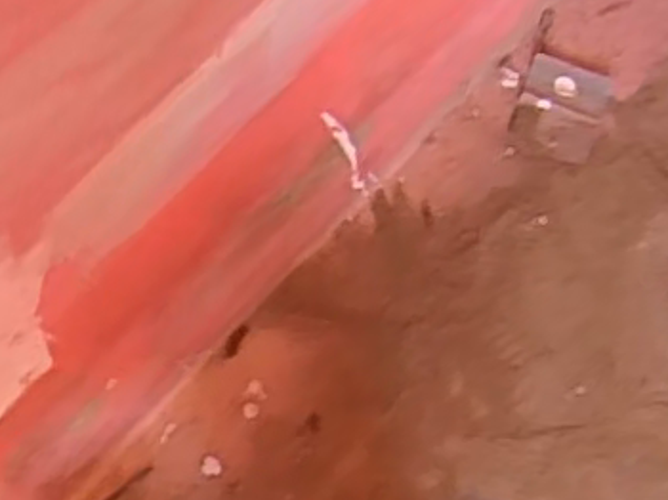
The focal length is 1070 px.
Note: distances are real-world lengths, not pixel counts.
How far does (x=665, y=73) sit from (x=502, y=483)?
1.737 feet

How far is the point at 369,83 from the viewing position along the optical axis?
802 millimetres

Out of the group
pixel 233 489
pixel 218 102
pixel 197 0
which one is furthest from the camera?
pixel 233 489

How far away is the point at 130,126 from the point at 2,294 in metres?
0.10

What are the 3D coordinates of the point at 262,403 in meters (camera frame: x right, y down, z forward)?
(-0.081, 0.173, 1.201)

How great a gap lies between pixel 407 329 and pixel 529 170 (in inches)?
9.27

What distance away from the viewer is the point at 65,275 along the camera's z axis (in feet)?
1.75

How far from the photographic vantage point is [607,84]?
1.27 metres

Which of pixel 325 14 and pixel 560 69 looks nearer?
pixel 325 14

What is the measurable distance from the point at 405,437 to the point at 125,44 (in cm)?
87.1

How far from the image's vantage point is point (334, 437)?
3.929ft

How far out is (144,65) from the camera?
0.41 meters

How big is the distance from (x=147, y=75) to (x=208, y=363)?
0.80m

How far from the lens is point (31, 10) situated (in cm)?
31.4

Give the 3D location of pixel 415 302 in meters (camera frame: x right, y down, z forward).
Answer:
(0.092, 0.060, 1.217)

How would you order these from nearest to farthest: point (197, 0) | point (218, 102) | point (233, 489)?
point (197, 0) → point (218, 102) → point (233, 489)

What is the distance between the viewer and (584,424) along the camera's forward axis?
119.4cm

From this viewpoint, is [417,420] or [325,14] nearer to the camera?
[325,14]

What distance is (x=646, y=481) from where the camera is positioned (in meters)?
1.18

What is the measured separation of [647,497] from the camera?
117.6cm

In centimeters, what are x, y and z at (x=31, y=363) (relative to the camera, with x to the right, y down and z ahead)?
(-17.3, 6.5, 61.5)

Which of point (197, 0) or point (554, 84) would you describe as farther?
point (554, 84)

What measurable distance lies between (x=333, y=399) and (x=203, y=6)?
829 mm
